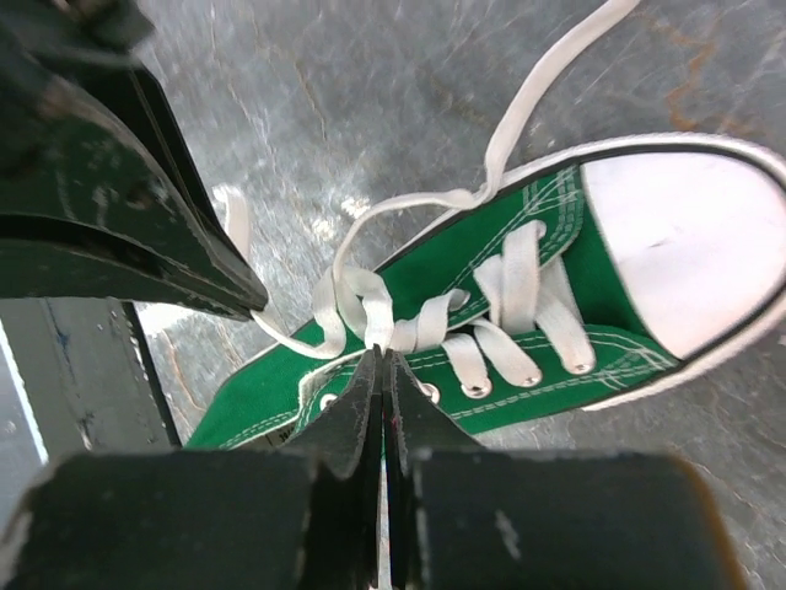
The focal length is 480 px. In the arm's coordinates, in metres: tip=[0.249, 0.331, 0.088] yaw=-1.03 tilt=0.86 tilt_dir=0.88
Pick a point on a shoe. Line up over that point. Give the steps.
Shoe: pixel (607, 269)
Spot straight below the gripper: (444, 331)
Offset right in the image ~ 0.065 m
Offset up in the image ~ 0.029 m
Image right, in the arm's axes = (cos(yaw), sin(yaw)) = (cos(-1.03), sin(-1.03)) = (0.515, -0.857)
Image up, in the arm's axes = (-sin(yaw), cos(yaw)) = (0.857, 0.515)
Move = offset right * image right + offset up * image up = 0.065 * (0.515, -0.857) + 0.029 * (0.857, 0.515) = (0.058, -0.041) m
New position = tip + move = (0.249, 0.331) + (0.058, -0.041) = (0.307, 0.290) m
Length of the move = sqrt(0.058**2 + (-0.041)**2) = 0.071 m
Lined up already (within 0.02 m)? 0.071 >= 0.02, so no
